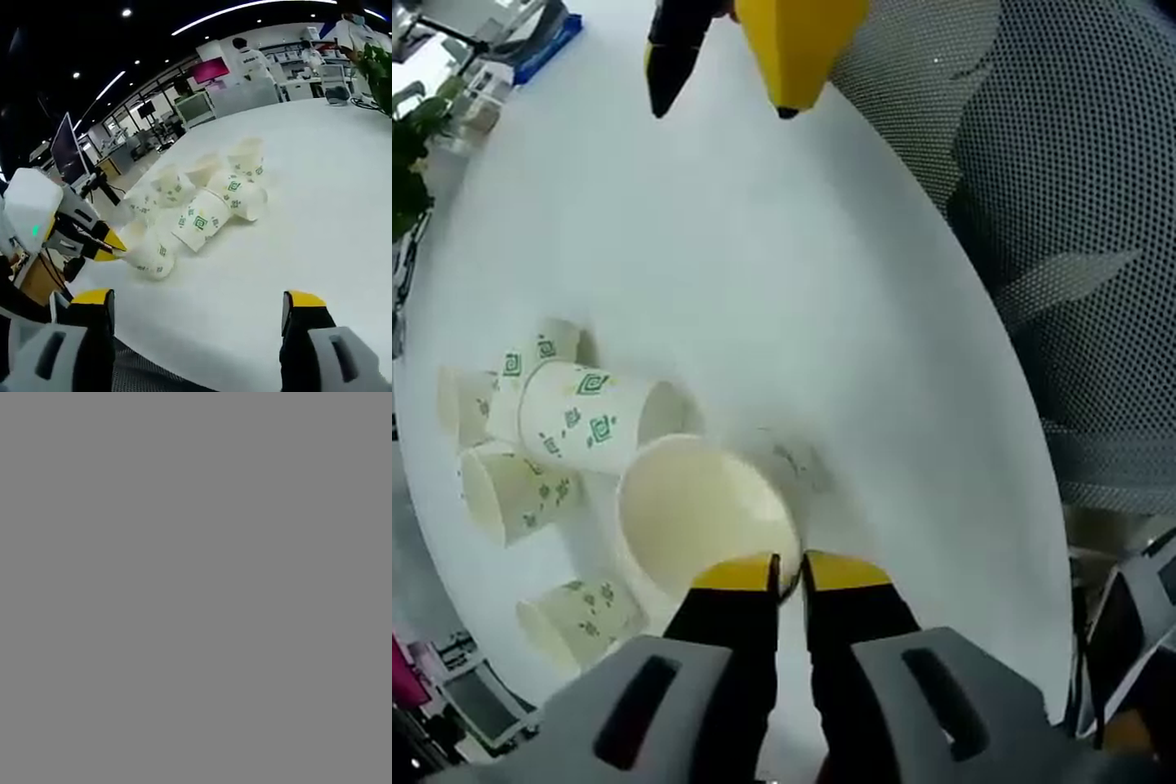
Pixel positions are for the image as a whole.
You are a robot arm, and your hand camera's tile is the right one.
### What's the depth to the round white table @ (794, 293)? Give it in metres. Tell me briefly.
0.179 m.

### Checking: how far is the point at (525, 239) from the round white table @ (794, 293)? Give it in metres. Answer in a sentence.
I'd say 0.290 m.

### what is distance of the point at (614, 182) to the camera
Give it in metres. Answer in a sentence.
That's 0.212 m.

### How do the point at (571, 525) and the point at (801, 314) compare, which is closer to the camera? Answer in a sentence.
The closer one is the point at (801, 314).

